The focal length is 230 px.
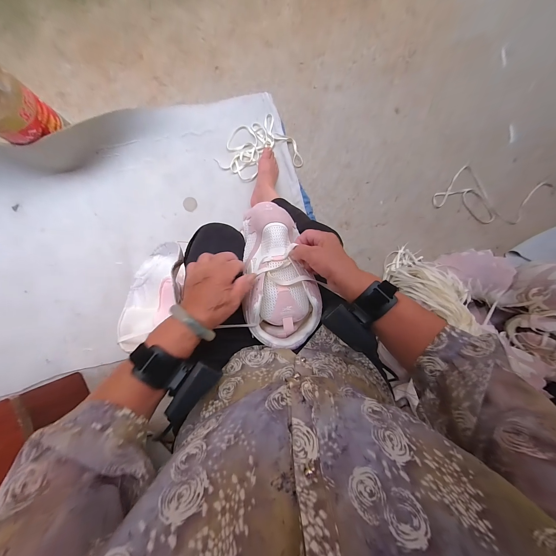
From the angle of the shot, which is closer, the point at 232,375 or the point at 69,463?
the point at 69,463

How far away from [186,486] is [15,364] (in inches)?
37.48

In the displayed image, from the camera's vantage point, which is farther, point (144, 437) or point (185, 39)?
point (185, 39)

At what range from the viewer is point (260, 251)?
15.58 inches

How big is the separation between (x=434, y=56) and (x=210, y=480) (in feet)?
4.402

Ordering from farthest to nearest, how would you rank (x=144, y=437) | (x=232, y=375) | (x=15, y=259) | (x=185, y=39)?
1. (x=185, y=39)
2. (x=15, y=259)
3. (x=232, y=375)
4. (x=144, y=437)

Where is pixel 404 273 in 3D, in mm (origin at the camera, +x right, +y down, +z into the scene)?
(419, -14, 778)

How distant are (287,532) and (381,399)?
0.216 metres

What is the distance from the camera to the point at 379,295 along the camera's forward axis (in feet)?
0.942

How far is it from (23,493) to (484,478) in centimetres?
36.1

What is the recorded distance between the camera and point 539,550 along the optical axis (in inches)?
5.42

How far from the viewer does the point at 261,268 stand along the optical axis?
0.374 m

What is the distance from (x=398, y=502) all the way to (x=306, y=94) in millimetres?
1067

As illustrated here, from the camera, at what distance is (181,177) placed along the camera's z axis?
2.635ft

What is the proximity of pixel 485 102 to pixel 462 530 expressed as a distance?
1.336m

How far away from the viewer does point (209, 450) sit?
0.196 metres

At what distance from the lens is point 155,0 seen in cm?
82.6

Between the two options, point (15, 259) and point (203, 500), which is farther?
point (15, 259)

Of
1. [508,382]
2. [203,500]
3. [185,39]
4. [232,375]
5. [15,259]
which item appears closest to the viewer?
[203,500]

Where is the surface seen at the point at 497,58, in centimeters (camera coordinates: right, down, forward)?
(83.1, -83.3, 88.7)

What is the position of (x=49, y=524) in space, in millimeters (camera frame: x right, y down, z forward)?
(-171, 184, 175)

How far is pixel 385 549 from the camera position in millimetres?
142

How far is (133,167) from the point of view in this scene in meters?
0.788
